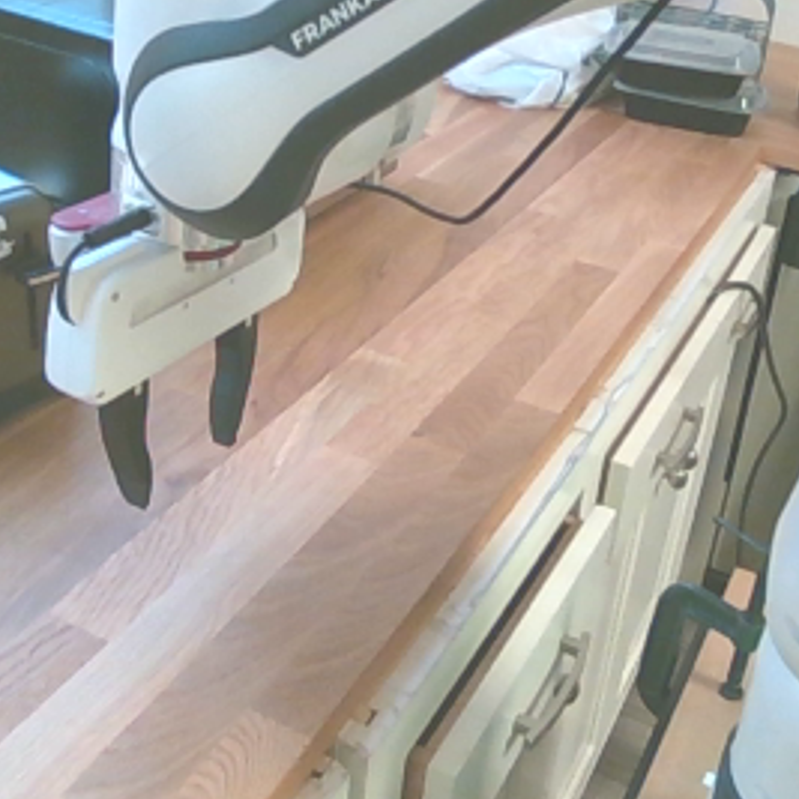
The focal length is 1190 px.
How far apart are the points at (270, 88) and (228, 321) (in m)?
0.26
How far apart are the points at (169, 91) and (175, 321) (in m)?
0.20
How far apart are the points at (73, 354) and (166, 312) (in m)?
0.06
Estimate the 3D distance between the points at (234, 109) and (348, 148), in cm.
7.0
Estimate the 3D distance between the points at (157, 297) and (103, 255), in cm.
4.6
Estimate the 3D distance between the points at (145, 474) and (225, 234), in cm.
23.6
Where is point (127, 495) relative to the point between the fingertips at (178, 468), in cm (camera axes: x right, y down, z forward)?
-2.1, 0.9, -4.2
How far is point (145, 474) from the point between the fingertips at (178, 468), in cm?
5.3
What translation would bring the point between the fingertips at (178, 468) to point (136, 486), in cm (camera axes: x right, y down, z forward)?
-1.3, 0.2, -5.1
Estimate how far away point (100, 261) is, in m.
0.64
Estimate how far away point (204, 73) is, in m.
0.52
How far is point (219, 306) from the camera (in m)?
0.72
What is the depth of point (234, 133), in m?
0.51
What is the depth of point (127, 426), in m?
0.69
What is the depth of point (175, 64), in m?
0.52
